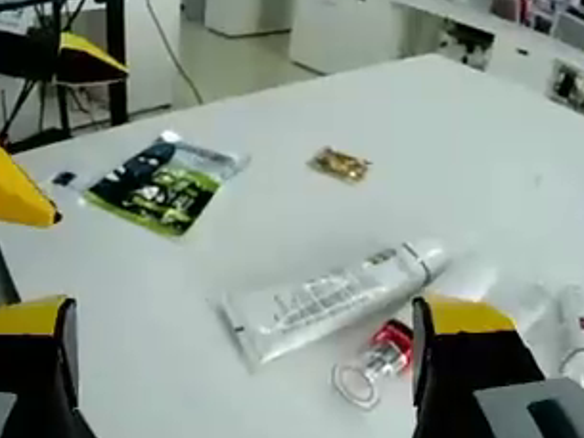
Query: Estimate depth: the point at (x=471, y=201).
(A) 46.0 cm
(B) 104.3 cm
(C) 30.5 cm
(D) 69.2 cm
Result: (A) 46.0 cm
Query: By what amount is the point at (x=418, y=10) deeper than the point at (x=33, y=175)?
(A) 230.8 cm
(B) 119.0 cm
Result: (A) 230.8 cm
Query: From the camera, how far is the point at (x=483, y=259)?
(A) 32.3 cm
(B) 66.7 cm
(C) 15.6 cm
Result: (A) 32.3 cm
